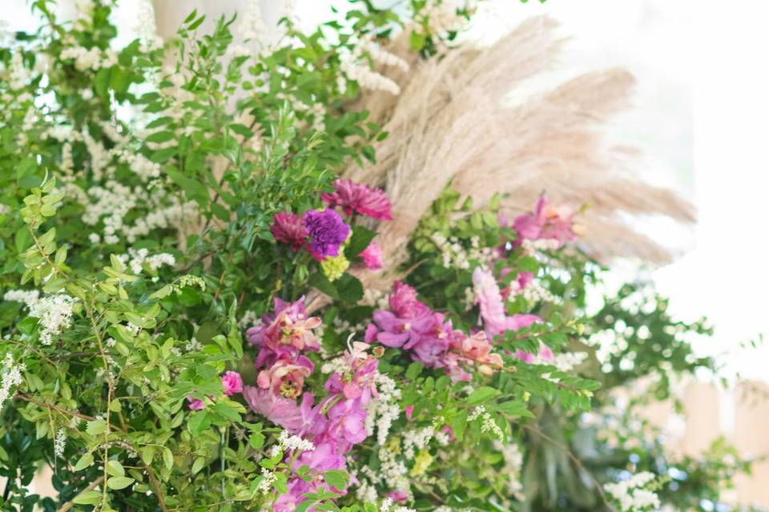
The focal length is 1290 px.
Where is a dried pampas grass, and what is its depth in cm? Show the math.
Pixel: (509, 145)
Endpoints: (360, 106), (690, 205)
Apparent size = √((690 − 360)² + (205 − 106)²) = 345 px
Actual size ≈ 48.8 cm
Depth = focal length × actual size / apparent size = 1290 × 48.8 / 345 = 182.5 cm
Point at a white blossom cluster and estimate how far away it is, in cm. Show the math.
Pixel: (383, 408)
Endpoints: (377, 442), (388, 377)
Apparent size = √((388 − 377)² + (442 − 377)²) = 66 px
Actual size ≈ 7.4 cm
Depth = focal length × actual size / apparent size = 1290 × 7.4 / 66 = 144.6 cm
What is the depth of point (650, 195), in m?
2.101
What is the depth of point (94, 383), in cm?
138.5
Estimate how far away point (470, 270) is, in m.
1.665
